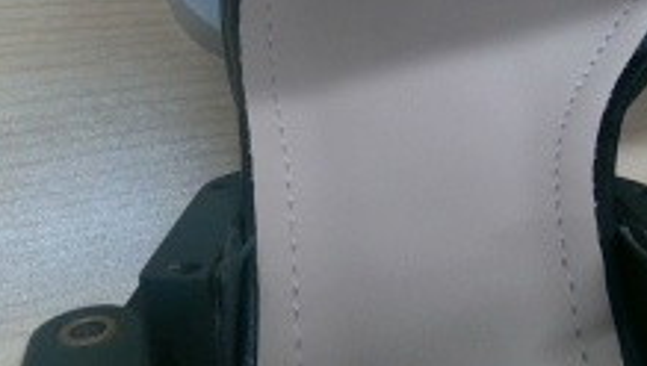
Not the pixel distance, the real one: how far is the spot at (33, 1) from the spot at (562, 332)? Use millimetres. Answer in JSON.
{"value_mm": 130}
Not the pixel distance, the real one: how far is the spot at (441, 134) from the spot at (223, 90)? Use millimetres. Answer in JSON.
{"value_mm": 78}
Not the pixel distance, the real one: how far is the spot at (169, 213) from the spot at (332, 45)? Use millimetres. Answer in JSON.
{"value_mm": 67}
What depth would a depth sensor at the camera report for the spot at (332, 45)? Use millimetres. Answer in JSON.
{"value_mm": 89}
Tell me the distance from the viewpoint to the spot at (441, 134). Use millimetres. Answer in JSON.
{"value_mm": 83}
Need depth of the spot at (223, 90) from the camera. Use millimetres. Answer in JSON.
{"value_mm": 150}
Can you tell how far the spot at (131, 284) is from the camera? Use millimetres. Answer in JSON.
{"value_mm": 136}
